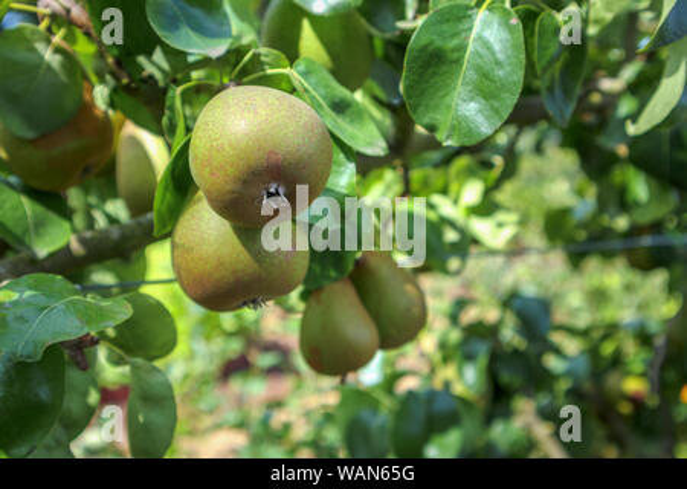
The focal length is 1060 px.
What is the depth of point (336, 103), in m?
0.586
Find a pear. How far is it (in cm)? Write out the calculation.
Pixel: (258, 152)
Edges: (191, 170), (328, 133)
Size in the image = √((328 − 191)² + (170 − 133)²) = 142 px
True size ≈ 7.1 cm
Distance = focal length × true size / size in the image = 1060 × 7.1 / 142 = 53.0 cm
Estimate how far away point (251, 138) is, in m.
0.527
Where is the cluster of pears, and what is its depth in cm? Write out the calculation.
Pixel: (240, 194)
Edges: (219, 310), (274, 89)
Size in the image = √((274 − 219)² + (310 − 89)²) = 228 px
True size ≈ 11.5 cm
Distance = focal length × true size / size in the image = 1060 × 11.5 / 228 = 53.5 cm
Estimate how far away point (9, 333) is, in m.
0.540
